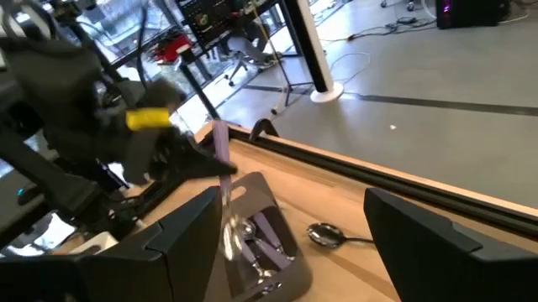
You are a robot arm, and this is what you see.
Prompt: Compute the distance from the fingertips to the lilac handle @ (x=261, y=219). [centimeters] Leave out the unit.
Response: 36.7

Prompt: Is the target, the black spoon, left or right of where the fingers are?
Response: right

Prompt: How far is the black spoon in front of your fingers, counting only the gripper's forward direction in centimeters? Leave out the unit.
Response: 23.5

